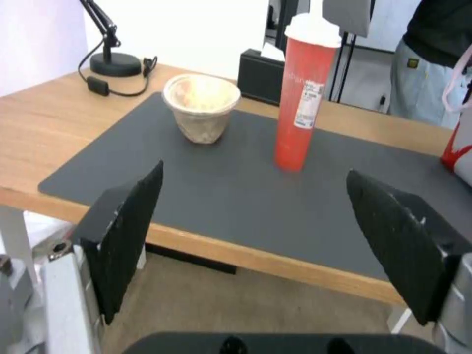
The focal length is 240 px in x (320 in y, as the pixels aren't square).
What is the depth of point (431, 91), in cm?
112.2
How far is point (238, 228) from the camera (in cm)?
31.0
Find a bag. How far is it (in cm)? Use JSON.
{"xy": [456, 158], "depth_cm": 53.1}
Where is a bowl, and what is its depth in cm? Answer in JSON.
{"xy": [200, 101], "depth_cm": 53.8}
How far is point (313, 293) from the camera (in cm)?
135.1
